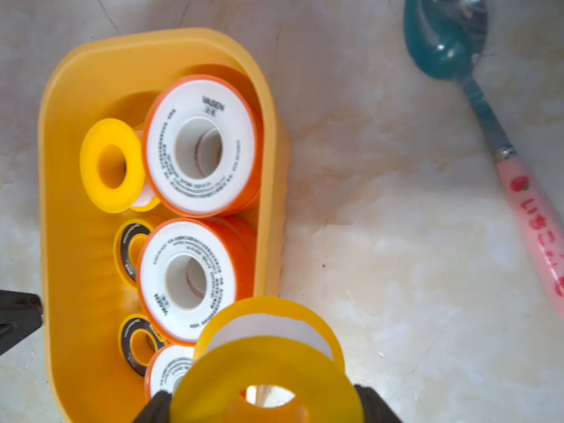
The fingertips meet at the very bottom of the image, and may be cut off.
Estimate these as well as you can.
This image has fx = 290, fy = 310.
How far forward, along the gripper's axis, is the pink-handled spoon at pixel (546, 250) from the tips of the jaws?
Depth-wise, along the approach, the pink-handled spoon at pixel (546, 250) lies in front of the fingers by 6.5 cm.
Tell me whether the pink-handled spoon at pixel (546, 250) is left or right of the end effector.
For alignment with the pink-handled spoon at pixel (546, 250), the direction of travel is right.
